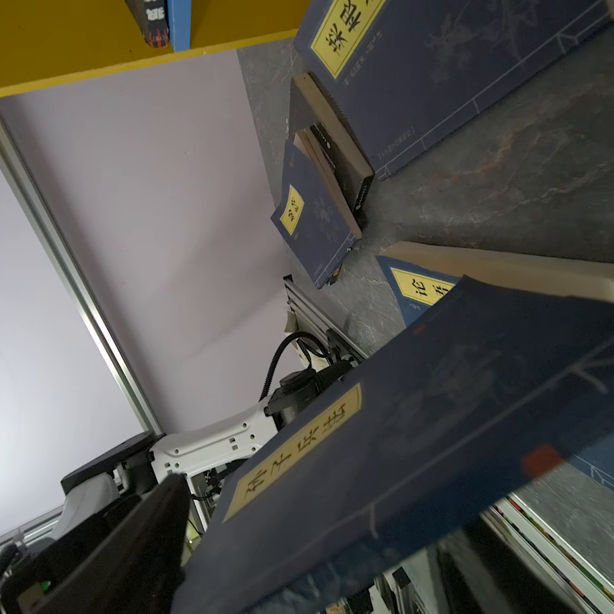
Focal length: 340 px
[request] Suppose the picture is mirrored top-to-bottom. Is the black book seen at (310, 109) then to the left or right of the navy book seen at (412, 65)?
1: left
2: right
[reply] 1
[request] To make 'the black book seen at (310, 109) is ___ the camera than the navy book seen at (412, 65)' true, which would you put in the blank, closer to or farther from?
1: farther from
2: closer to
[reply] 1
[request] If someone at the camera is told to take the leftmost of the two, which do they pick, the black book seen at (310, 109) or the navy book seen at (412, 65)?
1: the navy book
2: the black book
[reply] 2
